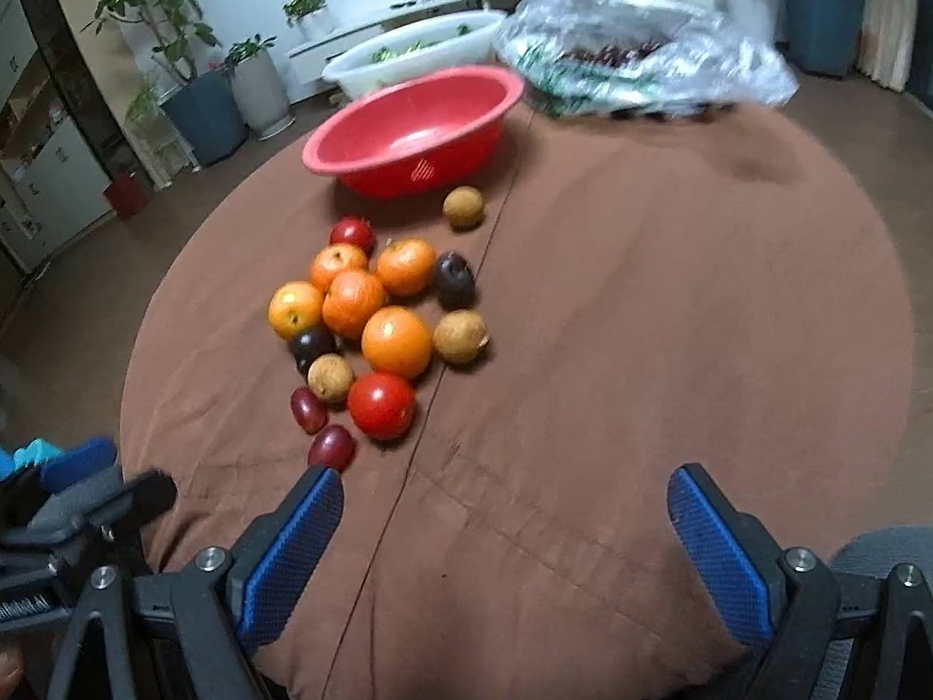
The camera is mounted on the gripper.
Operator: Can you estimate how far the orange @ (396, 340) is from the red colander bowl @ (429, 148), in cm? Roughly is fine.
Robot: That's roughly 15 centimeters.
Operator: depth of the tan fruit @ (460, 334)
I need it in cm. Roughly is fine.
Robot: 21 centimeters, roughly.
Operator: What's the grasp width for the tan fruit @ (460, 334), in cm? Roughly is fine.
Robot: roughly 3 centimeters
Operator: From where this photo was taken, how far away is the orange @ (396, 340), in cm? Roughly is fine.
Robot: I'd estimate 21 centimeters.
